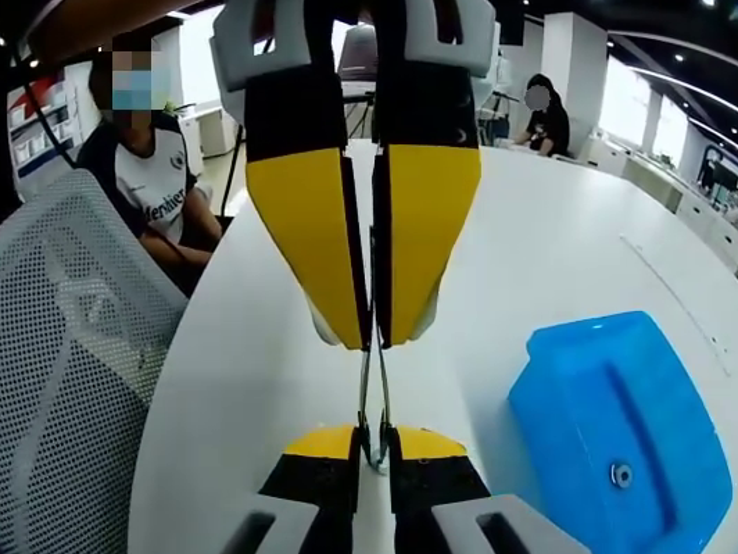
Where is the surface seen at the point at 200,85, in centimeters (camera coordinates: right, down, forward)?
(-253.5, -291.2, 317.3)

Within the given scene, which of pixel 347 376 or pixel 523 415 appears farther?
pixel 347 376

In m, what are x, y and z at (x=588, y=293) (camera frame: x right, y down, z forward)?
(0.218, 0.013, 0.233)

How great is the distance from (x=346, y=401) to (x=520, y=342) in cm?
13.0

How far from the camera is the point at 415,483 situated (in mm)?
63

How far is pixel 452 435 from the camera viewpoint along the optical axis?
0.455 feet

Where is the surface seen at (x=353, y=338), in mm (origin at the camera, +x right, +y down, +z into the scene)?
(-4, 14, 69)

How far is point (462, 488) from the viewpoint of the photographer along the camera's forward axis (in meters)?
0.059

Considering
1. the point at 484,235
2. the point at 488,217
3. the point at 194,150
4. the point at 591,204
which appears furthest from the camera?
the point at 194,150

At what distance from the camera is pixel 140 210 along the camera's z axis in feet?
1.693

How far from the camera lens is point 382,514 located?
10.5cm

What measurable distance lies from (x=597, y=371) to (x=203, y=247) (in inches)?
35.67

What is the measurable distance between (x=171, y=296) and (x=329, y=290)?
0.213 m

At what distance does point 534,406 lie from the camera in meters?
0.122

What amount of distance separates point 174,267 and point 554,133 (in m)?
2.314

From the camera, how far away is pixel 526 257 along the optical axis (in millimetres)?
275

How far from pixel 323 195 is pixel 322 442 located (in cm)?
7.6

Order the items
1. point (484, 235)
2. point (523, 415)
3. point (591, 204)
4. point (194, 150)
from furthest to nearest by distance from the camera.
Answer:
point (194, 150)
point (591, 204)
point (484, 235)
point (523, 415)

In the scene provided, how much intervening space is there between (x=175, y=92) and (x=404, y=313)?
5.160m

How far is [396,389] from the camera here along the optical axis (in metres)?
0.163

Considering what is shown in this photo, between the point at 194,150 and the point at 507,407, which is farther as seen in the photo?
the point at 194,150

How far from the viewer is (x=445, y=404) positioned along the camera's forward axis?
154 millimetres
